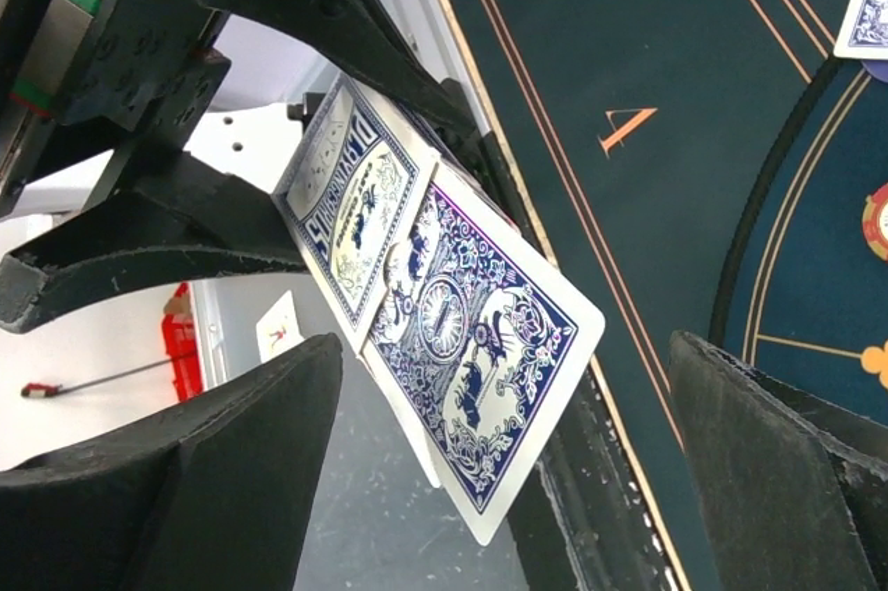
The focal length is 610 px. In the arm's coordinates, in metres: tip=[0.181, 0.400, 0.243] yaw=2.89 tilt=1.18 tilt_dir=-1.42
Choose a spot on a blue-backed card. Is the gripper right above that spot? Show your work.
Blue-backed card: pixel (484, 336)
Going straight down, the gripper lands at: (498, 376)
Gap right in the picture ~ 0.007 m, ignoring height (the point only appears left of the landing spot because of the viewpoint)
Gap up in the picture ~ 0.008 m
Picture right, in the arm's axes = (cos(yaw), sin(yaw)) = (cos(2.89), sin(2.89)) = (-0.969, 0.249)
Picture up, in the arm's axes = (-sin(yaw), cos(yaw)) = (-0.249, -0.969)
Move = gap right * picture right + gap up * picture up = 0.007 * (-0.969, 0.249) + 0.008 * (-0.249, -0.969) = (-0.009, -0.006) m
New position = tip + move = (0.181, 0.400) + (-0.009, -0.006) = (0.172, 0.394) m
Distance to move = sqrt((-0.009)**2 + (-0.006)**2) = 0.011 m
Lined up (within 0.02 m)? 0.011 < 0.02, so yes
